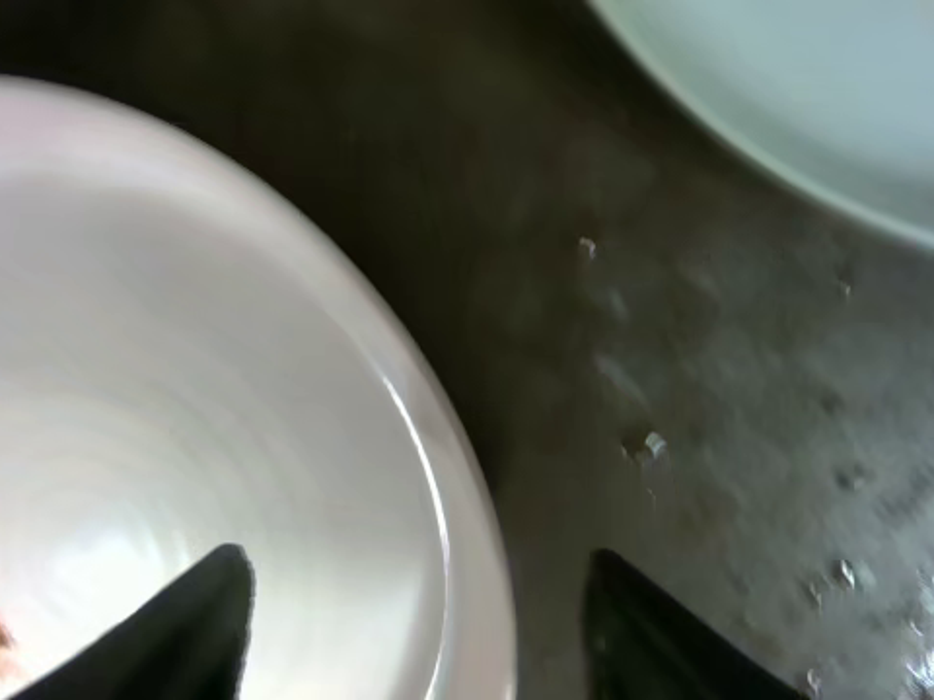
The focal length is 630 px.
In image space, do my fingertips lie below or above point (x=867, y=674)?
The fingertips appear above point (x=867, y=674) in the image.
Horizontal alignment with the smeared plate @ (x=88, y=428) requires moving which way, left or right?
The answer is left.
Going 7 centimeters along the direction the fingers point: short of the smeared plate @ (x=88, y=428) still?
no
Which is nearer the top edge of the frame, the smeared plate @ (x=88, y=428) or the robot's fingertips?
The smeared plate @ (x=88, y=428) is closer to the top edge than the robot's fingertips.
